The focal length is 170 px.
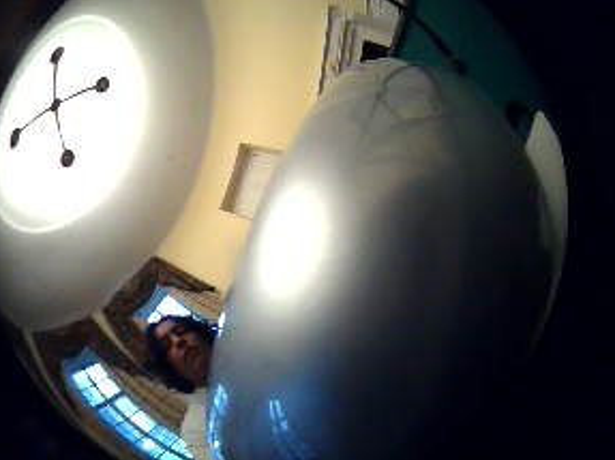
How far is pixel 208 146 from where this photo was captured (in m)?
3.152

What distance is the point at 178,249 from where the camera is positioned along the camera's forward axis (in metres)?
2.833

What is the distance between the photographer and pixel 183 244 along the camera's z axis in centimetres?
288.4

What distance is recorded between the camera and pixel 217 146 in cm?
312.1

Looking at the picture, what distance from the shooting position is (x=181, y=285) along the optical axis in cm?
225.7

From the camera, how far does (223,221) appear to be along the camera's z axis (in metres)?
3.120
